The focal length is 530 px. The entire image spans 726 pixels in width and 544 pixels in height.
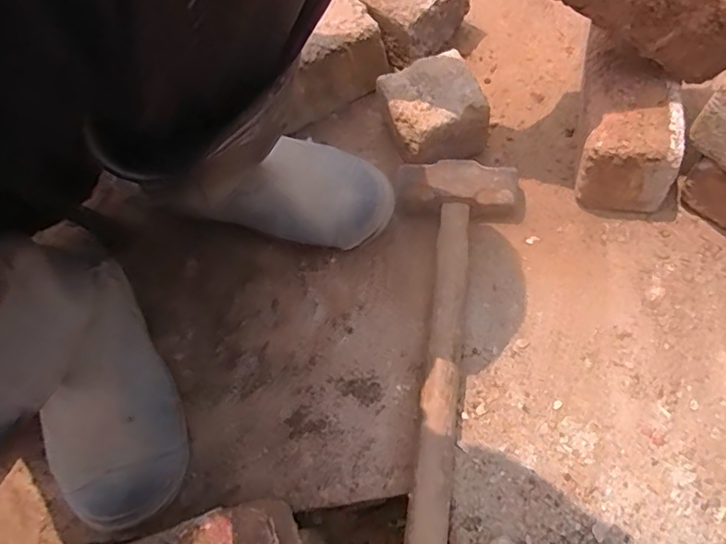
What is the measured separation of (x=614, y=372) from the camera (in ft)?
1.433

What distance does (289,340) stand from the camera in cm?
51.3

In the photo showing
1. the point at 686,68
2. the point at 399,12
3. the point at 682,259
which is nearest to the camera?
the point at 686,68

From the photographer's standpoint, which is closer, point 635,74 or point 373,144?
point 635,74

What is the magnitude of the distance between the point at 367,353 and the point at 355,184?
0.514 feet

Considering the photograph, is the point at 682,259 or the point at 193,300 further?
the point at 193,300

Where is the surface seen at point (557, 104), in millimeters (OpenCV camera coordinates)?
(218, -188, 563)

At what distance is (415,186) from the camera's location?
0.508 meters

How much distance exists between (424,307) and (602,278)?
0.170 metres

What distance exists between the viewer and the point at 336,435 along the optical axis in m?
0.465

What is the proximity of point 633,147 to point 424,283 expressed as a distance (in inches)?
8.67

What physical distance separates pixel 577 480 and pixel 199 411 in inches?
13.01

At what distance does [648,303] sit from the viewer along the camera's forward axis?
454 millimetres

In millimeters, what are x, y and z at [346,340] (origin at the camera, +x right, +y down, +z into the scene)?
(-12, 63, 501)

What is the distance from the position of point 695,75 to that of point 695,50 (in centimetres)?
2.9

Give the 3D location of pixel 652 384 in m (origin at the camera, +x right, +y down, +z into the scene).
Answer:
(0.249, 0.097, 0.427)

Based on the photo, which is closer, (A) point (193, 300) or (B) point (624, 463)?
(B) point (624, 463)

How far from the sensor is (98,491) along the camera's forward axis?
44.7cm

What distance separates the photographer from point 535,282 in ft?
1.589

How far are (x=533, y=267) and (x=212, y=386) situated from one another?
1.035 ft

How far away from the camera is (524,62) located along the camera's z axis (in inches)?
23.35

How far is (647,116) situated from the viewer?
418 mm

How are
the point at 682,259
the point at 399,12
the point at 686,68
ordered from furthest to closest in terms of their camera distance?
the point at 399,12 → the point at 682,259 → the point at 686,68
